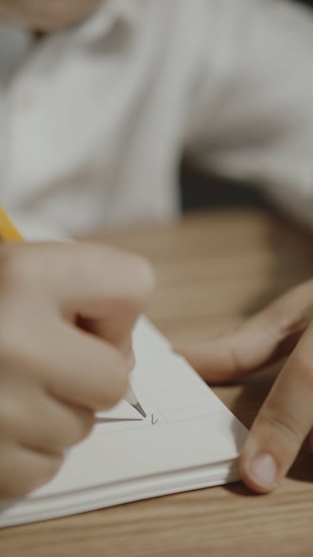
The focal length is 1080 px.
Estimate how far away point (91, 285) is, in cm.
32.7
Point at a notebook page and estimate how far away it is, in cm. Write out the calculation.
Position in the image: (153, 436)
Edge pixels: (29, 496), (211, 391)
Size in the image = sqrt((211 - 29)**2 + (496 - 391)**2) = 210 px
Physical size ~ 7.5 cm
Depth = focal length * physical size / size in the image = 1080 * 7.5 / 210 = 38.6 cm
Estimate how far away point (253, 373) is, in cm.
45.1
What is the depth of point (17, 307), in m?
0.32
